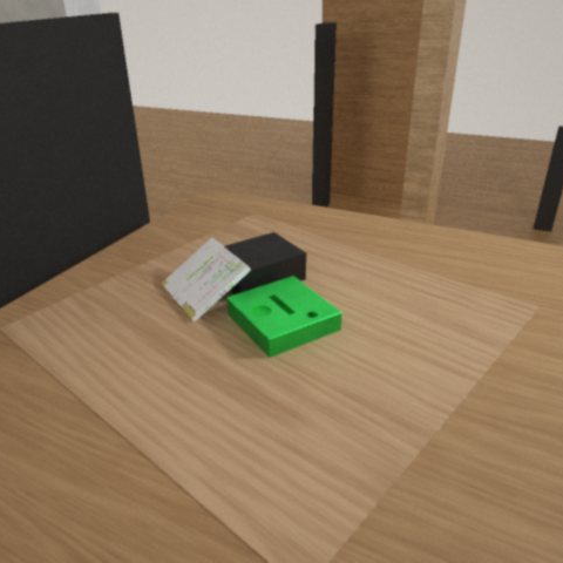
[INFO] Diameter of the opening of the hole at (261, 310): 2.3 centimeters
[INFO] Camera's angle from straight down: 60°
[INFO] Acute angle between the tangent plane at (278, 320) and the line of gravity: 90°
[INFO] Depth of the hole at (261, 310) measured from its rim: 0.4 centimeters
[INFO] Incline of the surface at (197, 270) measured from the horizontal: 30°
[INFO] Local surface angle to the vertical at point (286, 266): 1°
